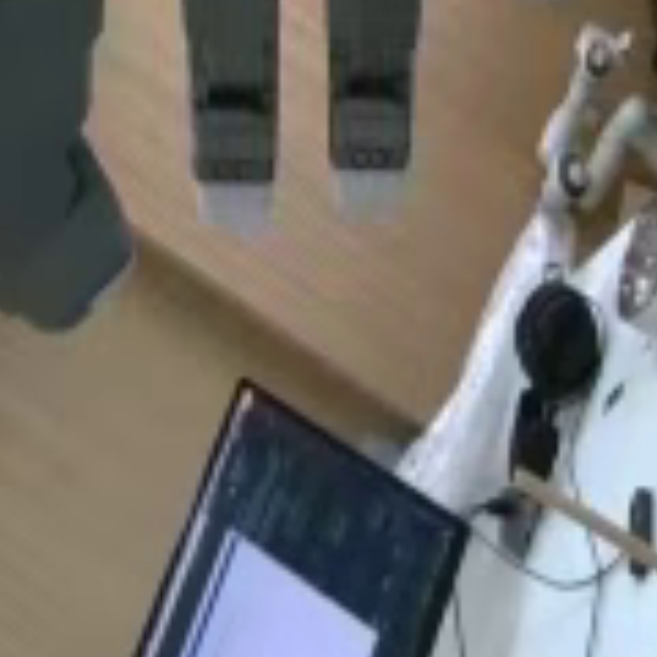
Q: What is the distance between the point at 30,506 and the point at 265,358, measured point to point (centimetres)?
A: 88 centimeters
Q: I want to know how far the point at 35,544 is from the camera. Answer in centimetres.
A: 259 centimeters
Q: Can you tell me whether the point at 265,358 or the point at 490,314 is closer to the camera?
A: The point at 490,314
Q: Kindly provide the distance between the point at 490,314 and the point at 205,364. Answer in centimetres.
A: 173 centimeters
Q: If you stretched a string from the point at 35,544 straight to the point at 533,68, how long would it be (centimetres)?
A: 228 centimeters
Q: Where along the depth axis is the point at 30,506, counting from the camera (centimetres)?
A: 261 centimeters
